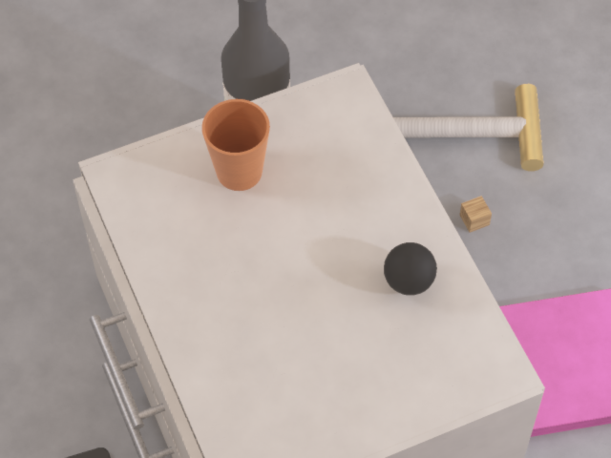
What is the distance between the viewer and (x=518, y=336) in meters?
1.729

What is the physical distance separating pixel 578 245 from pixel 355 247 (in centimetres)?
37.2

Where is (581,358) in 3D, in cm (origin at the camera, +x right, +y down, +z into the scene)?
(30.4, 14.2, 171.5)

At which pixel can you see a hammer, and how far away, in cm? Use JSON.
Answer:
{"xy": [489, 127], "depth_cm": 187.0}

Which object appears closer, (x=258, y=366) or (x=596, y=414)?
(x=258, y=366)

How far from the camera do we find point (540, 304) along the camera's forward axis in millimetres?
1749

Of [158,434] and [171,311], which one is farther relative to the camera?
[158,434]

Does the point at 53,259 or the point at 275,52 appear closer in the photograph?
the point at 275,52

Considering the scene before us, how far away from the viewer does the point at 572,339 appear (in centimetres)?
172.7

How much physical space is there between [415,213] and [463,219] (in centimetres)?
26.4

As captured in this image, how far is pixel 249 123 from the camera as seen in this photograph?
61.71 inches

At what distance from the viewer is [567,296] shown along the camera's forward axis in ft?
5.755

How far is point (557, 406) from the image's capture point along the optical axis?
168.5 cm

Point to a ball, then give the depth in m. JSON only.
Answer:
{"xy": [410, 268], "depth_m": 1.485}

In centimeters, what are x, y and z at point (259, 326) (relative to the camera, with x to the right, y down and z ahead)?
(-4.5, 9.5, 150.9)

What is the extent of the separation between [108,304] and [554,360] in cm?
50.6

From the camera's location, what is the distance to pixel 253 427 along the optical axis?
145.5 cm

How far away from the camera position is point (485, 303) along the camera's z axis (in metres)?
1.520

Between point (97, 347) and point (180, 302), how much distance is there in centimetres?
25.9
